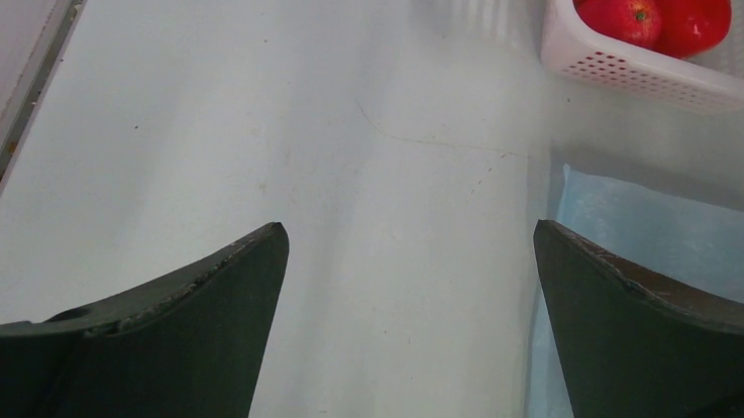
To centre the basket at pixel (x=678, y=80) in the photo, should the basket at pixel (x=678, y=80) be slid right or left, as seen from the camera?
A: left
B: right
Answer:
A
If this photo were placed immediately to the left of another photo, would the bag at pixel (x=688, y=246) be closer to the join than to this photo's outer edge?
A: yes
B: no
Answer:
A
